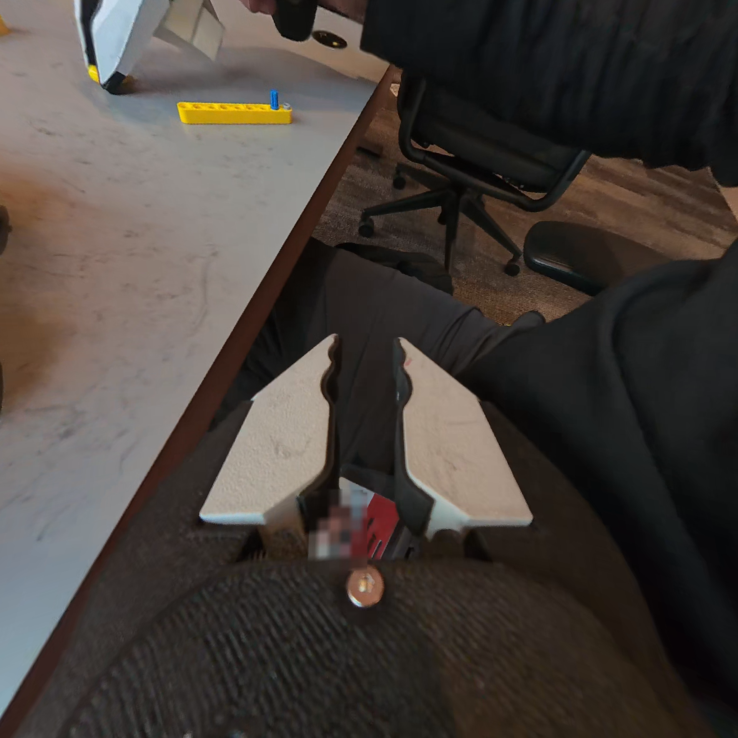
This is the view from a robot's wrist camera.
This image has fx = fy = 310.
Operator: Please estimate how far the blue pin at (273,99) lies from the long yellow holed beam at (234,112).
Robot: 2.8 cm
Operator: Of the two, point (338,459) and the blue pin at (273,99), which is closest to the camera?
Robot: point (338,459)
Operator: i need the depth for the black office chair at (471,167)
Robot: 91.1 cm
Operator: Find the distance between the long yellow holed beam at (234,112) and the camera.
Robot: 19.9 cm
Operator: Would point (395,148) be more than 96 cm from the camera in this shot? True or false?
Robot: true
